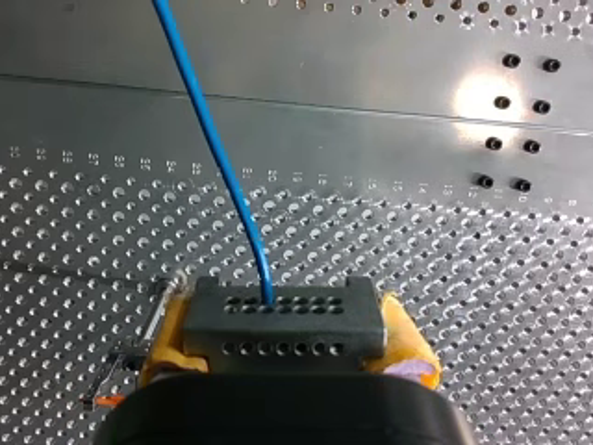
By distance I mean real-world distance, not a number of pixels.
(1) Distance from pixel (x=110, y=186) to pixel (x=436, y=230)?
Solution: ~26.4 centimeters.
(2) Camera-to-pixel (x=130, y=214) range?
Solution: ~44.3 centimeters.
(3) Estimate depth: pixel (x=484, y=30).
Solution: ~41.6 centimeters.
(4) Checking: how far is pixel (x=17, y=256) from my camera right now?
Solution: ~44.9 centimeters.
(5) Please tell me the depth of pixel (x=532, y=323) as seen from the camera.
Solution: ~48.6 centimeters.
